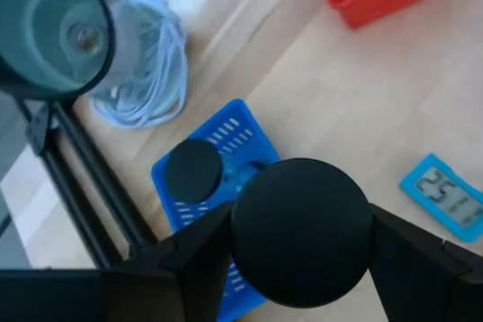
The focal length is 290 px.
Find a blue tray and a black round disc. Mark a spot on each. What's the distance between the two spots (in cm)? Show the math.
Blue tray: at (232, 130), depth ~ 27.3 cm
Black round disc: at (300, 224), depth ~ 8.7 cm
Difference in the image plane ~ 6.7 cm
Depth difference = 27.3 - 8.7 = 18.6 cm
Straight-line distance = sqrt(difference in the image plane**2 + depth difference**2) = sqrt(6.7**2 + 18.6**2) = 19.8 cm
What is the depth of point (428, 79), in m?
0.244
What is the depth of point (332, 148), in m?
0.267
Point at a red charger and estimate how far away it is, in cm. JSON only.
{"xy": [354, 13], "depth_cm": 24.8}
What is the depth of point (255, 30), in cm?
32.4
